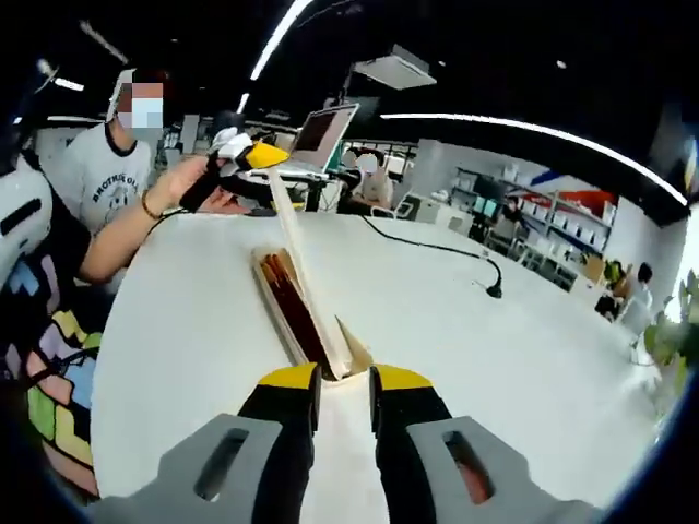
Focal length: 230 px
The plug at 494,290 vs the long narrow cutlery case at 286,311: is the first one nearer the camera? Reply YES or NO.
NO
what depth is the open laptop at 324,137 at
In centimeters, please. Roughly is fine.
roughly 66 centimeters
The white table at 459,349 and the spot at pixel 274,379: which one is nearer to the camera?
the spot at pixel 274,379
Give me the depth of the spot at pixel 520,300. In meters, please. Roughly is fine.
roughly 0.41 meters
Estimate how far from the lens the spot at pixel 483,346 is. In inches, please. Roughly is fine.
roughly 10 inches
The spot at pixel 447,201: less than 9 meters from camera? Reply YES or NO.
YES
